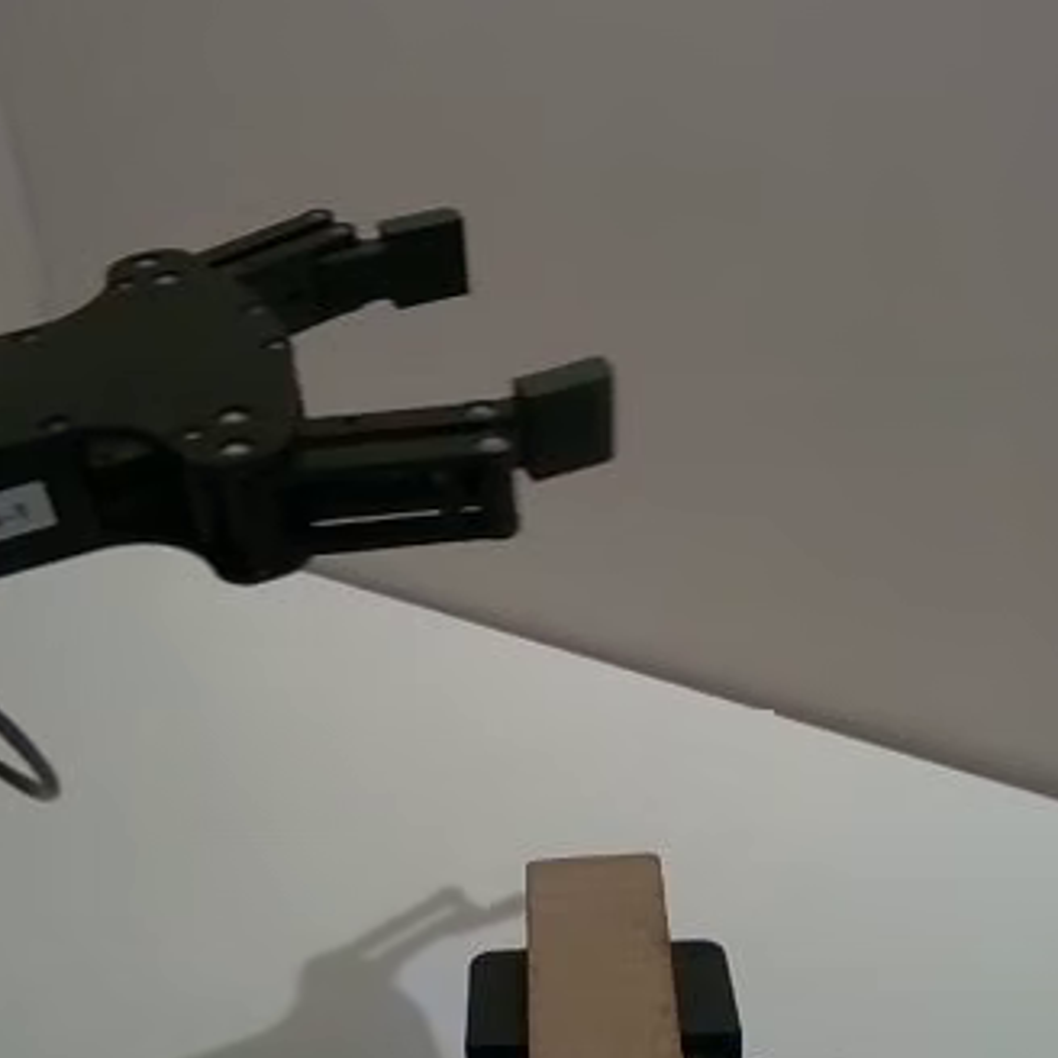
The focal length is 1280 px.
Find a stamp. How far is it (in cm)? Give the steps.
Pixel: (608, 1020)
Endpoints: (529, 1055), (680, 1047)
Size in pixels = sqrt((680 - 529)^2 + (1055 - 1047)^2) = 151 px
Real size: about 1.7 cm
Depth = focal length * real size / size in pixels = 1280 * 1.7 / 151 = 14.4 cm
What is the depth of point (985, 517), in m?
0.436
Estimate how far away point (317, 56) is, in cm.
52.6
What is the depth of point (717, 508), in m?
0.505
